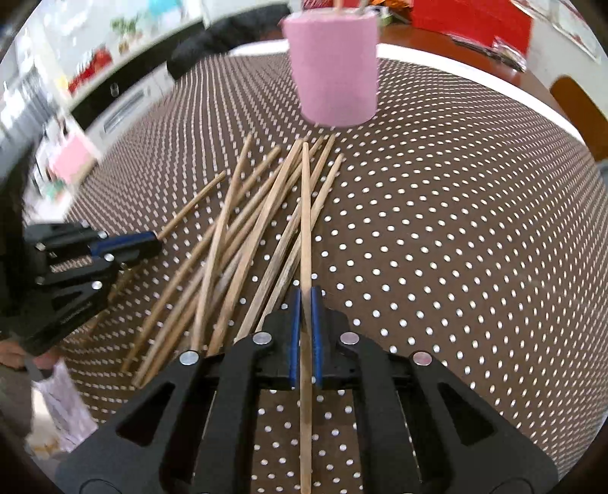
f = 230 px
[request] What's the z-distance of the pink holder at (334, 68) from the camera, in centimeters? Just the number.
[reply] 15.5
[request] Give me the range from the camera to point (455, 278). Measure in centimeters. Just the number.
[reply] 13.1
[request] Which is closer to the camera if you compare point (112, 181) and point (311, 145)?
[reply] point (311, 145)
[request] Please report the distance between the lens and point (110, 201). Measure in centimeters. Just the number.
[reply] 22.9
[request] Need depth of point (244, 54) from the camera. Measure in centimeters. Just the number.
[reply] 38.5
